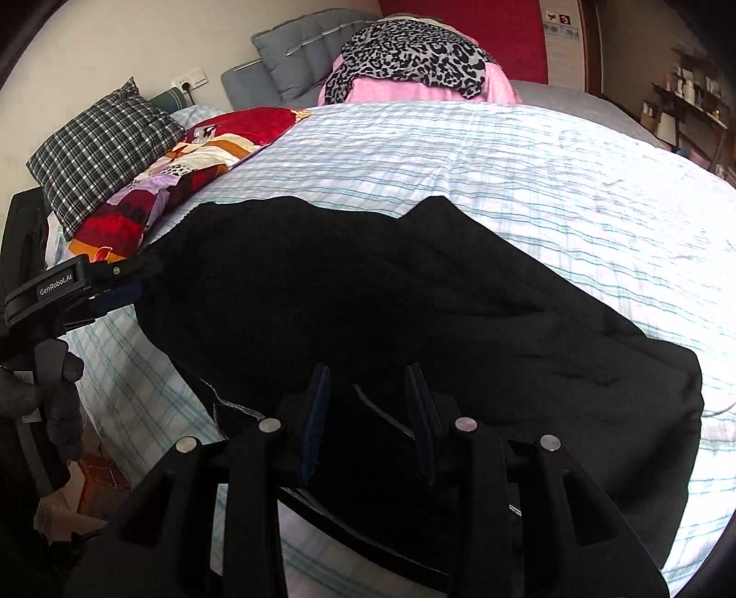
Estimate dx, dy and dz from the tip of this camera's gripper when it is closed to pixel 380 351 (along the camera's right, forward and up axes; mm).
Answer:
(8, 33, 8)

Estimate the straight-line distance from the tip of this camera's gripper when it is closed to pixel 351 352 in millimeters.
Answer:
38

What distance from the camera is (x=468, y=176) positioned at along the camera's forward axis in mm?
334

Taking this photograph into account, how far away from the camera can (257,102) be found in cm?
101.9

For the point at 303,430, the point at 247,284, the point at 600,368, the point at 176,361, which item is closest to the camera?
the point at 303,430

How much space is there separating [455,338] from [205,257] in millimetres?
234

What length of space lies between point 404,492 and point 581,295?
0.187 metres

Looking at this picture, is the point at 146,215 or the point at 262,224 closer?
the point at 262,224

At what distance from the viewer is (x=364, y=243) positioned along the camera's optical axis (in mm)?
236

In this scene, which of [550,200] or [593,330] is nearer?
[593,330]

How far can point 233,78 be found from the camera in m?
0.885

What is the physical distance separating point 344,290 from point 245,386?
9.3cm

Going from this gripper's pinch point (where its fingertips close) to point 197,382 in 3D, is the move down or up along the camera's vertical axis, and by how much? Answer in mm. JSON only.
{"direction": "down", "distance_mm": 25}

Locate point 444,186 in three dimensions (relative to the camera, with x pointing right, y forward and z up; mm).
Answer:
(100, 325, 143)

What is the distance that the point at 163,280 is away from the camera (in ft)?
0.740

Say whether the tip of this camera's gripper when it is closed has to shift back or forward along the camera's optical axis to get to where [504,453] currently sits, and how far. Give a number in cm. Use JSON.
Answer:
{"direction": "back", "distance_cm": 6.1}

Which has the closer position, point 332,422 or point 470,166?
point 332,422

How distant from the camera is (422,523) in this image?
10.4 centimetres

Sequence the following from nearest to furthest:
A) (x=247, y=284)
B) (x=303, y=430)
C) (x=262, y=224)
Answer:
1. (x=303, y=430)
2. (x=247, y=284)
3. (x=262, y=224)

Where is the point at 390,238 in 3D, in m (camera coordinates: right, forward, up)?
(0.022, 0.235, 0.054)

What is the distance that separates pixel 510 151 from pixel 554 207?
176 mm

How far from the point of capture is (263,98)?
102.4 cm

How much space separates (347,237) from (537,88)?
2303 mm

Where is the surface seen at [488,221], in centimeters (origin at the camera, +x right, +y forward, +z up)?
(12.9, 26.8, 8.3)

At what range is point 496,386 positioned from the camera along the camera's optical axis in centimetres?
13.5

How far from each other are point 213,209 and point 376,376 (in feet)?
0.906

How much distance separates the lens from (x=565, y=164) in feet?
1.066
